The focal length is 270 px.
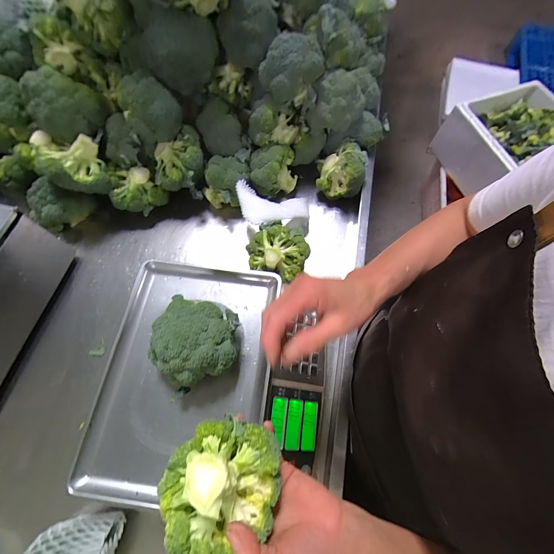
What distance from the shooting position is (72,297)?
58.4 centimetres

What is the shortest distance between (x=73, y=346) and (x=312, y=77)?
712 millimetres

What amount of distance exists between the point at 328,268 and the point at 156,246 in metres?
0.538

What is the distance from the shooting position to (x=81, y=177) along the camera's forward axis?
0.538 meters

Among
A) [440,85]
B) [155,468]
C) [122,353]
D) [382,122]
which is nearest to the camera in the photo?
[155,468]

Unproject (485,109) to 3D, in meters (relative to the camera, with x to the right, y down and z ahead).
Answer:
(0.917, -0.738, 1.198)

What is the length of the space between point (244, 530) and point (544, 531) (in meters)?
0.191

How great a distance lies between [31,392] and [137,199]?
42.0cm

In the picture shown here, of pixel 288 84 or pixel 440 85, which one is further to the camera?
pixel 440 85

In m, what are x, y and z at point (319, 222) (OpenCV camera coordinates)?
(0.127, -0.165, 0.819)

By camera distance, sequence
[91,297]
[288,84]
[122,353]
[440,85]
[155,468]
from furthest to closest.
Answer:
[440,85]
[91,297]
[288,84]
[122,353]
[155,468]

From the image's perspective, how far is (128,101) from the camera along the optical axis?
1.554 ft

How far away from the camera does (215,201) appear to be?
62.8 cm

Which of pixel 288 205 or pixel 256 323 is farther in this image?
pixel 288 205

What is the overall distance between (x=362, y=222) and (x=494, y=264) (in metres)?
0.371

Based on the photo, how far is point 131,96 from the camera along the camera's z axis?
0.471 meters

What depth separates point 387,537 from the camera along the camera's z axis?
0.810 feet

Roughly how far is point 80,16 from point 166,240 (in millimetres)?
416

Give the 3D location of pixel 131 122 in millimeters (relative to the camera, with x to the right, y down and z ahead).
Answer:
(-270, -285, 504)

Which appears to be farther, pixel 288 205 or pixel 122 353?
pixel 288 205

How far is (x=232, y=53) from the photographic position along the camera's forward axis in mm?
513

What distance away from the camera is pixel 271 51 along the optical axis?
497mm

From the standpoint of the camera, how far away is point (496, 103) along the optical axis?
1215 millimetres
